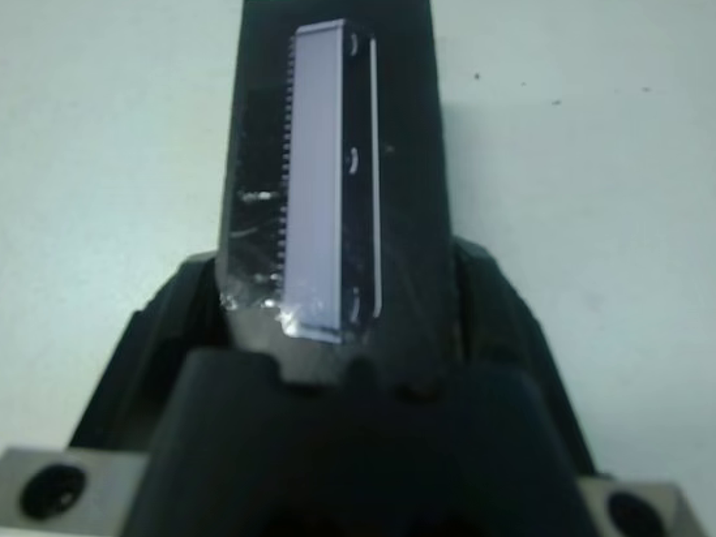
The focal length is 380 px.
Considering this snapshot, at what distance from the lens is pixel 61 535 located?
0.137ft

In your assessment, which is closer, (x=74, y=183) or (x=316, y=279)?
(x=316, y=279)

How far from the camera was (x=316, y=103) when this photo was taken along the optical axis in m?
0.100

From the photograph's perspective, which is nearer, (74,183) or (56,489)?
(56,489)

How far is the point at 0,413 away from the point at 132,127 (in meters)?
0.117

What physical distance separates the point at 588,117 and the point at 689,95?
0.144 feet

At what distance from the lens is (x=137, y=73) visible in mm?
159

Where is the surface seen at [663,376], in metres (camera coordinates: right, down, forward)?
(0.105, 0.037, 0.136)

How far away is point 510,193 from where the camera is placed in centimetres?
15.2

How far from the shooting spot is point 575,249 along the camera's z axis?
14.6cm

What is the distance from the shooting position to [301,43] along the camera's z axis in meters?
0.106

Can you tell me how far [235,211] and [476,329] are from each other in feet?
0.204

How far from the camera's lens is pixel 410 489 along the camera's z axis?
4.4cm

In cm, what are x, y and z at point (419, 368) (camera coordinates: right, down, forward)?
(1.3, 2.1, 8.0)

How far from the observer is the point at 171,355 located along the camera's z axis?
2.80 inches

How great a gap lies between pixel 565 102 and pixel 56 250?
20.6cm

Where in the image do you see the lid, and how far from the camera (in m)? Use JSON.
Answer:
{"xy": [334, 170], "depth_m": 0.094}

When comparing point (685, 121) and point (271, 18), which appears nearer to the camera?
point (271, 18)
